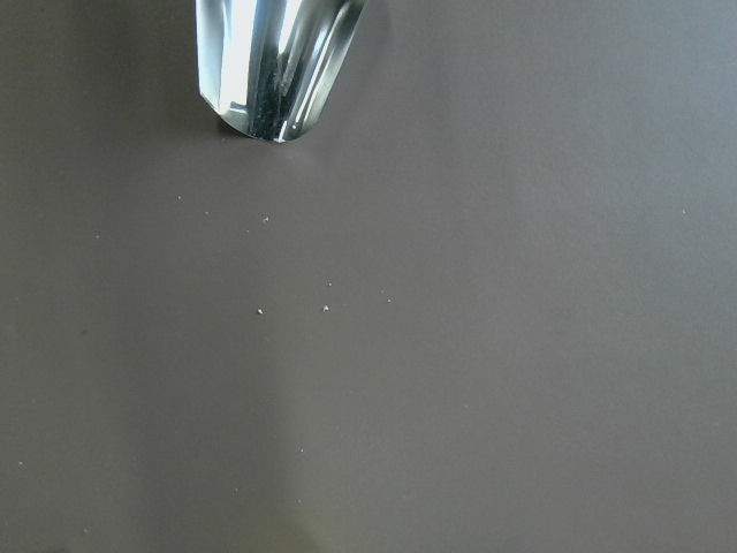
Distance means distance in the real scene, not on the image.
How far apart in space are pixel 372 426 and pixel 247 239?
135mm

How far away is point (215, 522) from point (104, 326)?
0.445 feet

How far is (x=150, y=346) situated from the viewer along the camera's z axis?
1.045ft

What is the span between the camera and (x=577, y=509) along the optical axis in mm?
322

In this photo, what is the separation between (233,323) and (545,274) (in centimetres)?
18.9

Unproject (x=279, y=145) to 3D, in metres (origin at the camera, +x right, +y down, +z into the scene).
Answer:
(-0.054, -0.076, 0.315)

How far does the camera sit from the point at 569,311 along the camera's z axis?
0.319 metres

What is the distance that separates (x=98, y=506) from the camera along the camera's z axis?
32.1cm

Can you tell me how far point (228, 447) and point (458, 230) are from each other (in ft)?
0.622

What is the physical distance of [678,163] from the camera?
316 mm

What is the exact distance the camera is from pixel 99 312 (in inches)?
12.51

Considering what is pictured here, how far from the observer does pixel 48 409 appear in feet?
1.047

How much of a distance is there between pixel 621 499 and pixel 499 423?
8.8 cm

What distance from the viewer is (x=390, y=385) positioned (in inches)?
12.58

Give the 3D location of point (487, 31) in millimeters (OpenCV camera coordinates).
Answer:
(69, -143, 314)

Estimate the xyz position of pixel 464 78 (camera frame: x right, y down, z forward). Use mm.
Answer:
(56, -116, 315)

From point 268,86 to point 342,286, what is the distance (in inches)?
4.76

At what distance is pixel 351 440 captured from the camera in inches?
12.62
